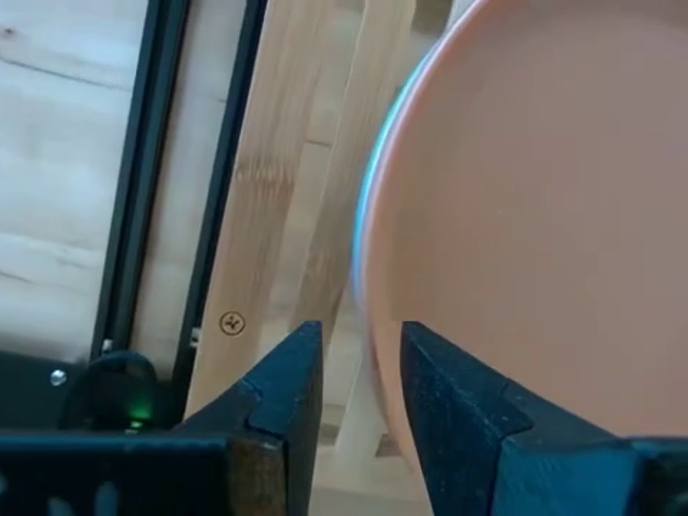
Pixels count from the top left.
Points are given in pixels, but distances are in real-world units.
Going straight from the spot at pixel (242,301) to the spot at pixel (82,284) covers 206 mm.
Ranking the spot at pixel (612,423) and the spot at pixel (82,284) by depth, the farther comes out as the spot at pixel (82,284).
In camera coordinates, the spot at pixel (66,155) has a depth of 291 mm.
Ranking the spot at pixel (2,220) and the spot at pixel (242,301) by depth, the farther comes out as the spot at pixel (2,220).
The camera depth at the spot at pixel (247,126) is 146 mm.
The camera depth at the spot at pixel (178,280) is 314 mm.
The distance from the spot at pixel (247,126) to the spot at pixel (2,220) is 243 mm.
